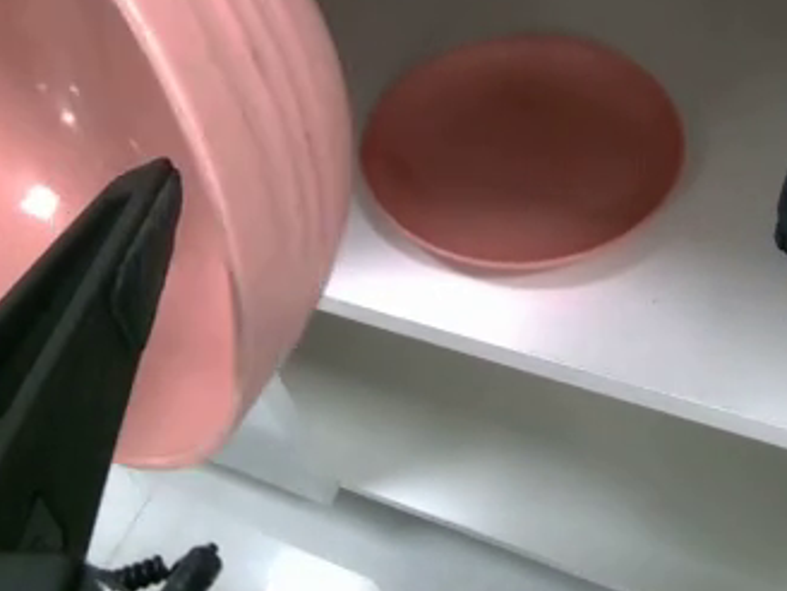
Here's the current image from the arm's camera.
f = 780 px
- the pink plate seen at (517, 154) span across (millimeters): 151
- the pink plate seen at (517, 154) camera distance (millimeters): 382
